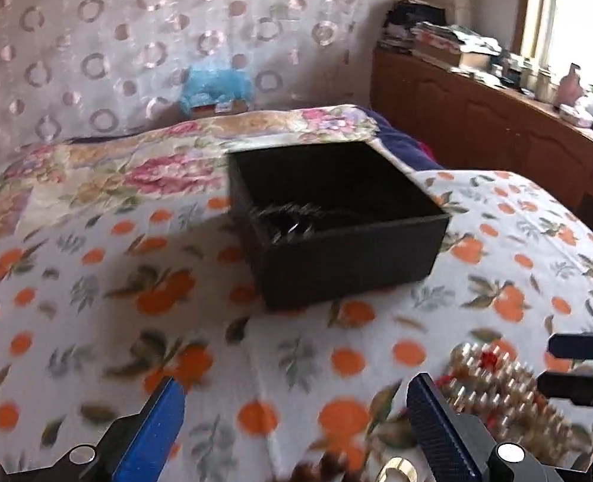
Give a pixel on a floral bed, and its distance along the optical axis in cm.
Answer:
(155, 167), 105.2 cm

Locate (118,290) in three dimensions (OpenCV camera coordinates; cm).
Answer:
(-12.7, 3.2, 23.7)

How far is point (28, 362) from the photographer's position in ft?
0.592

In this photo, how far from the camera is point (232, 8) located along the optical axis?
166.6 centimetres

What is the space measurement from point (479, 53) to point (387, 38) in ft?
2.218

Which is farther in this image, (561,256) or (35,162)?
(35,162)

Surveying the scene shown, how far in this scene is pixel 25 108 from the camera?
1487 mm

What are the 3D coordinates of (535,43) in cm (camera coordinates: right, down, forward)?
(128.8, -113.3, 147.0)

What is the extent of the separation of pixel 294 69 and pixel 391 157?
110.8cm

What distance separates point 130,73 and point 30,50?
1.989ft

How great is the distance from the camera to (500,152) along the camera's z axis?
138.0 centimetres

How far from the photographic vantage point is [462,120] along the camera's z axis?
61.20 inches

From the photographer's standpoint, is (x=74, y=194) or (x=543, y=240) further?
(x=74, y=194)

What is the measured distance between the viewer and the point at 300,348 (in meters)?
0.208

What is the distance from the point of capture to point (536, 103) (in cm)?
123.9

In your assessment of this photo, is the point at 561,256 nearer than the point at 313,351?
No

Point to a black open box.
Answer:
(339, 220)

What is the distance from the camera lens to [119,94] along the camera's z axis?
1695mm

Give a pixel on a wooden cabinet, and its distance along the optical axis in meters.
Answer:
[536, 136], 1.182 meters

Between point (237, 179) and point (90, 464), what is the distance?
8.15 inches
